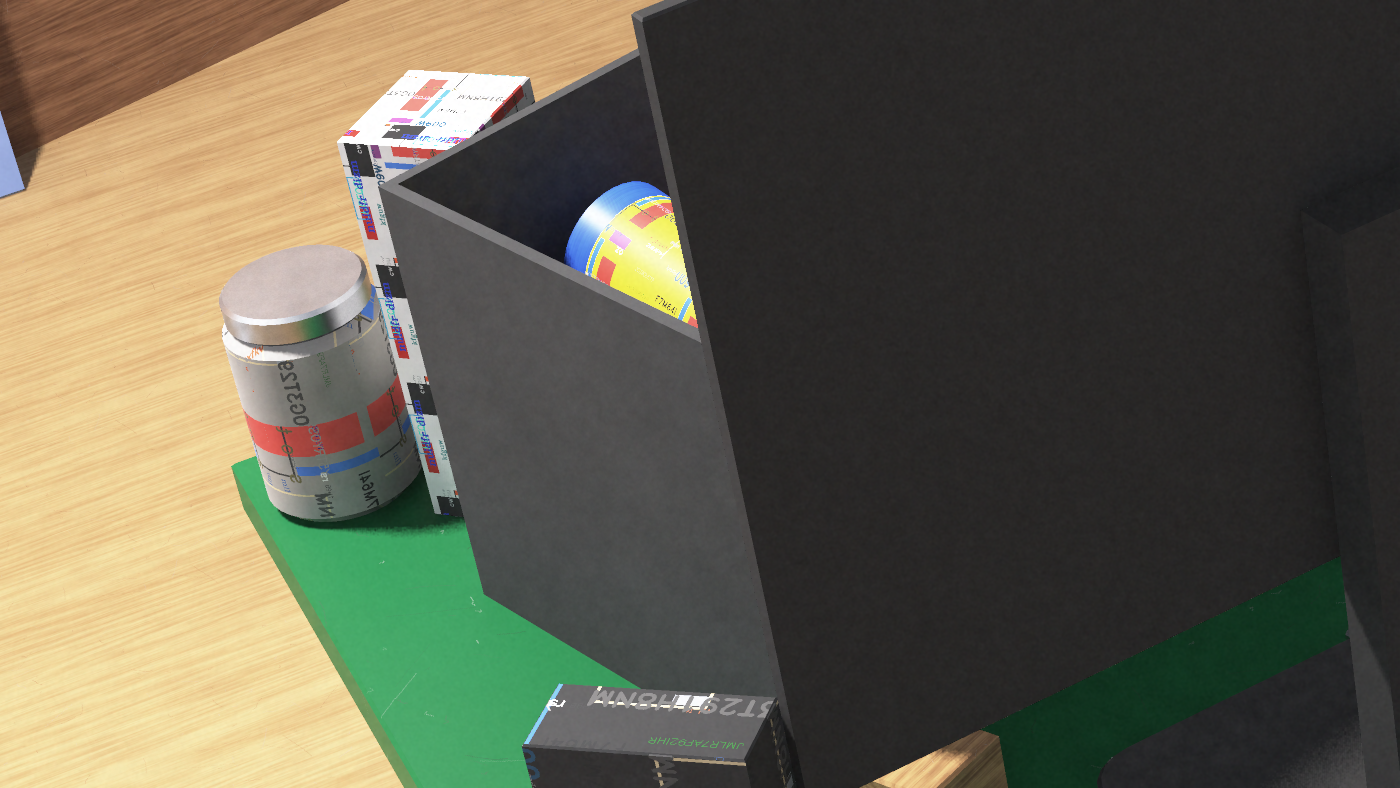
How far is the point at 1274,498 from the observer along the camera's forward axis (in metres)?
1.429

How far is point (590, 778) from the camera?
1374mm

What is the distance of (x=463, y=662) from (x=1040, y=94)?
0.530 meters

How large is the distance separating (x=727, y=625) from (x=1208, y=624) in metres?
0.217

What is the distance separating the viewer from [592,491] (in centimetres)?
162.9

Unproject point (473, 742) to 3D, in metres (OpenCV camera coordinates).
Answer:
(-0.100, 0.154, 1.671)

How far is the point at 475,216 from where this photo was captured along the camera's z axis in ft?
5.533

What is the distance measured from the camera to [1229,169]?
1354 mm

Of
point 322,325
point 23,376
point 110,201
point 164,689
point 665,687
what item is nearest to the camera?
point 665,687

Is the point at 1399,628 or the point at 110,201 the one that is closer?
the point at 1399,628

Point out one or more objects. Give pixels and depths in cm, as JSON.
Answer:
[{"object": "jar", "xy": [318, 383], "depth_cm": 179.9}]

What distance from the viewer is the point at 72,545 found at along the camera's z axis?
339.7cm

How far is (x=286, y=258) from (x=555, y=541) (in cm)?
24.3

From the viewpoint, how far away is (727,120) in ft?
4.087

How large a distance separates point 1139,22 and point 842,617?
235 mm

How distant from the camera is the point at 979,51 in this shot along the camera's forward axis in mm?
1282

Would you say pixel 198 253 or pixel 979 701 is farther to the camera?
pixel 198 253

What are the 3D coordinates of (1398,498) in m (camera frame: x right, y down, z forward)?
(0.262, 0.039, 1.421)
